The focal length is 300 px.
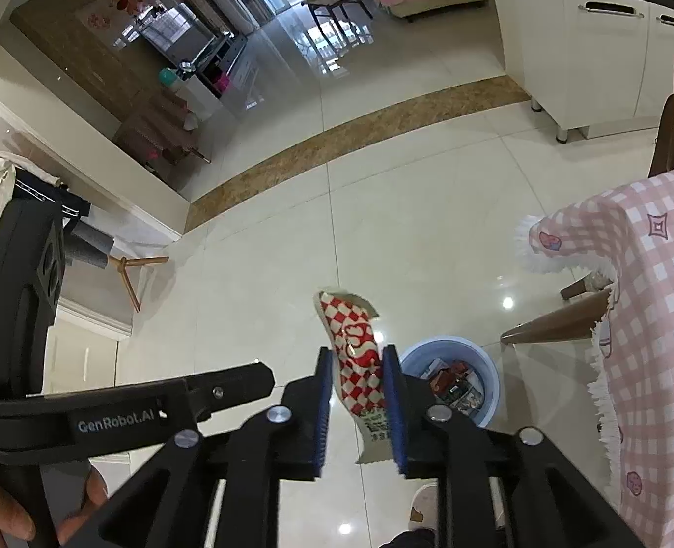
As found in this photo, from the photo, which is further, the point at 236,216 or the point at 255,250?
the point at 236,216

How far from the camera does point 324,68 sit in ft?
6.175

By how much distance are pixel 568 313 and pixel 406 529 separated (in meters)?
0.760

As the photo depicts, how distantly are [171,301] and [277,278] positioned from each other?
2.563 feet

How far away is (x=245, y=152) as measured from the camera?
5.845ft

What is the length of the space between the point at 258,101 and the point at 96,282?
1813mm

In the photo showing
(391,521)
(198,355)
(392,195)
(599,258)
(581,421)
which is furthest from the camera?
(198,355)

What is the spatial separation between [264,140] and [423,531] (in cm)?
202.7

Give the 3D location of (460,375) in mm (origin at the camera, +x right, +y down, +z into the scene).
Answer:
(322, 267, 718)

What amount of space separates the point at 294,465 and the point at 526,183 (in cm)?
113.6

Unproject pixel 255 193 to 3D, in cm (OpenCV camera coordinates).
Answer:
(-42.9, -41.9, 151.9)

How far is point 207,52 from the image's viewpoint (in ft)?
8.698

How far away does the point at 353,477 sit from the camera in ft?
2.542

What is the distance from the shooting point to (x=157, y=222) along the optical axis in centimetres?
157.7

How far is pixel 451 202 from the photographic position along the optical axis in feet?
3.276

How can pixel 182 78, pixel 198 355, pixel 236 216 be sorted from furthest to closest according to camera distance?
pixel 182 78 > pixel 236 216 > pixel 198 355

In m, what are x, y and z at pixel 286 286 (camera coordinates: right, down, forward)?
(-0.198, 0.049, 1.174)

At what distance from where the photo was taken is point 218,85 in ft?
8.458

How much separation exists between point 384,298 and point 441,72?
1309 mm

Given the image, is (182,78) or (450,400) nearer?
(450,400)

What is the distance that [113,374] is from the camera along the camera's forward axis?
1649 millimetres

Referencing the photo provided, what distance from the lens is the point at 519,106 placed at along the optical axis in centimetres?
103.0

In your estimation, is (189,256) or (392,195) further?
(189,256)
